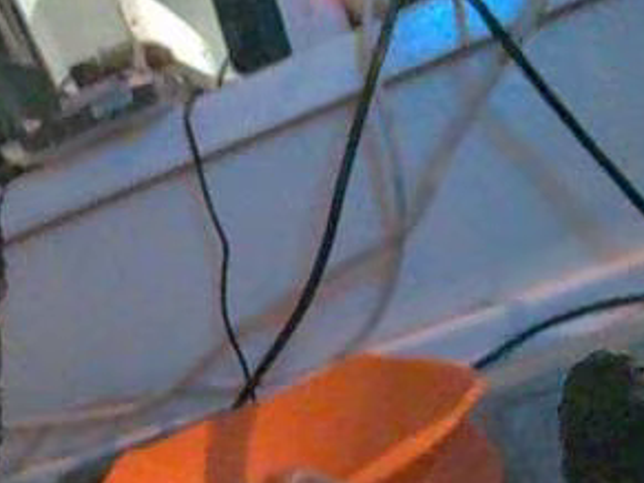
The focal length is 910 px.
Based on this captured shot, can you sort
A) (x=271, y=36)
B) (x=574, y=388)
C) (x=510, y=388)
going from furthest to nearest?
(x=271, y=36), (x=510, y=388), (x=574, y=388)

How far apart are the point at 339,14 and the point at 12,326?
31.2 centimetres

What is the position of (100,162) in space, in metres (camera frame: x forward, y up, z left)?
(0.580, 0.051, 0.146)

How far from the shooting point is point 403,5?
56.4cm

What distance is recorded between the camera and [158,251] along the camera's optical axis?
0.591 m

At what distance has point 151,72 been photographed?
56.0cm

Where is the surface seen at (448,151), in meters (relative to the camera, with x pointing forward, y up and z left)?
(0.579, 0.055, -0.077)

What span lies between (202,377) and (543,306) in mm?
226

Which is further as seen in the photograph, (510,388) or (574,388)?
(510,388)

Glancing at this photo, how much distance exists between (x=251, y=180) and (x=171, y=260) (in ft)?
0.247

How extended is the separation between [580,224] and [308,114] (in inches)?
7.25

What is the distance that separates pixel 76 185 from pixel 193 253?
3.55 inches

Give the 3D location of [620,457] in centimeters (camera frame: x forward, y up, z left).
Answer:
(9.1, -2.2, -2.9)

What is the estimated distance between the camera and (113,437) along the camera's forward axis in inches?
23.75

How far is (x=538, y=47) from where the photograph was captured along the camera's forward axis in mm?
566

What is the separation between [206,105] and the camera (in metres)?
0.576

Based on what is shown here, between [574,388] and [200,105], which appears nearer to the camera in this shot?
[574,388]

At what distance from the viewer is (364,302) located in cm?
60.1

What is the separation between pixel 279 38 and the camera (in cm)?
63.3

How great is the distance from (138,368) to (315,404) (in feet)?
0.550

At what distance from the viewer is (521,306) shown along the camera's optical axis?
0.592 meters

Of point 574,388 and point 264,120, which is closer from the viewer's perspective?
point 574,388

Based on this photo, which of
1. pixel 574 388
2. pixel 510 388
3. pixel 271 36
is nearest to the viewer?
pixel 574 388
